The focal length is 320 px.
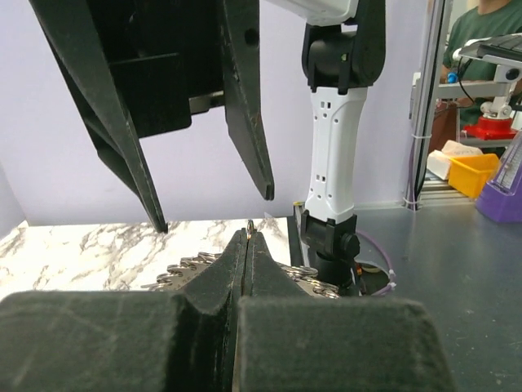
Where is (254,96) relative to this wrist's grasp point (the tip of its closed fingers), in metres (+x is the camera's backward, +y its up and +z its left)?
(-0.012, 0.071, -0.002)

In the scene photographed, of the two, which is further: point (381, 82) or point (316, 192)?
point (381, 82)

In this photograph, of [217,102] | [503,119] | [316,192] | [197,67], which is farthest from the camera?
[503,119]

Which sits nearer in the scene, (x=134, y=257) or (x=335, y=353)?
(x=335, y=353)

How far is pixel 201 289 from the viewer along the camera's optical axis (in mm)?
80

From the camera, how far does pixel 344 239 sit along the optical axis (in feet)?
1.606

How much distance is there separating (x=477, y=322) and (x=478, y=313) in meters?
0.022

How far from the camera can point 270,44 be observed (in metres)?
0.689

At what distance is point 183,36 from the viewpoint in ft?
0.542

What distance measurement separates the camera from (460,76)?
69.2cm

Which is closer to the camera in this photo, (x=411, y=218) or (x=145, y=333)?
(x=145, y=333)

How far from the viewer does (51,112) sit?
75.1 centimetres

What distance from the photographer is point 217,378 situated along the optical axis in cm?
6.3

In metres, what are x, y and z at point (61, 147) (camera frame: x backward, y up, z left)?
(-0.789, 0.131, 0.505)

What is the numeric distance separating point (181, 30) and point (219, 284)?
13.8 cm

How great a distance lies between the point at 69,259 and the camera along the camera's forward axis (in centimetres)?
68.9

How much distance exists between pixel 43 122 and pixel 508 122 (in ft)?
5.016

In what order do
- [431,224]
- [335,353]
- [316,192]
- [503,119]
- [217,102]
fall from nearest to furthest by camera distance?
[335,353], [217,102], [316,192], [431,224], [503,119]

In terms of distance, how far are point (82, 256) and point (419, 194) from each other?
0.807 meters

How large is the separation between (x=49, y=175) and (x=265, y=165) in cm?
86.4

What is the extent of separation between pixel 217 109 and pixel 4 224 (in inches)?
24.72

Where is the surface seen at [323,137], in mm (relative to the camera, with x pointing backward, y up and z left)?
(-442, 86, -83)

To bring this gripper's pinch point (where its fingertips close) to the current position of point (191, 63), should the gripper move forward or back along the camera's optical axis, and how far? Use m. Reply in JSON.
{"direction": "forward", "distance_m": 0.026}

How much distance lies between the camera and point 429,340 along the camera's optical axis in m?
0.031

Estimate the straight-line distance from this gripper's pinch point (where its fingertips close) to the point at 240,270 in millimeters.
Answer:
52

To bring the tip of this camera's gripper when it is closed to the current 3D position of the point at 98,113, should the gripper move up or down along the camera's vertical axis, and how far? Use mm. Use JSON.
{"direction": "up", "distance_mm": 56}

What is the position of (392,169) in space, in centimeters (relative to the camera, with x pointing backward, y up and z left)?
(-79.9, 7.6, -32.5)
